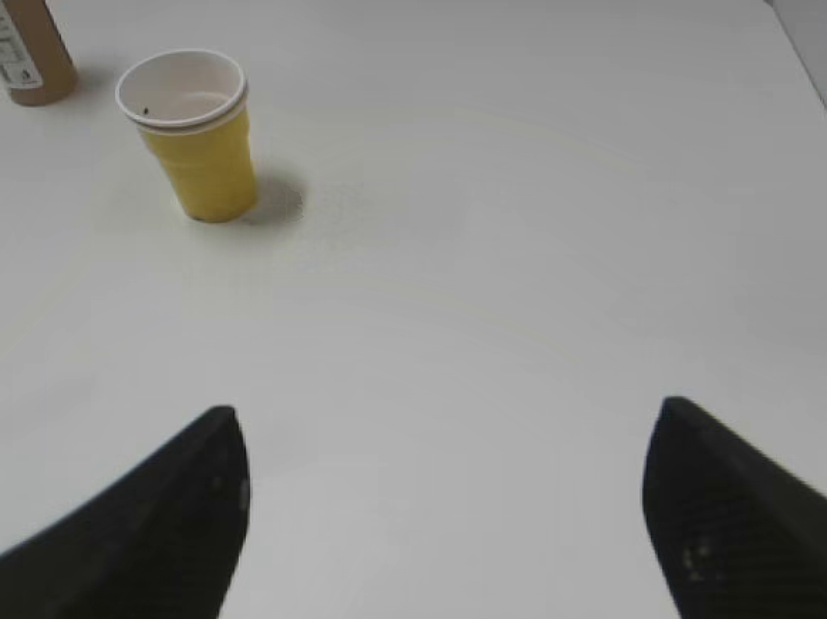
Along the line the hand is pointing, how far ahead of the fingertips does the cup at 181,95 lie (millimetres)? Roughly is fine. 350
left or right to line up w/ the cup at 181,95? left
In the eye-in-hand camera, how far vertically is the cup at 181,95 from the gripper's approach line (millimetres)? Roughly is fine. 18 up
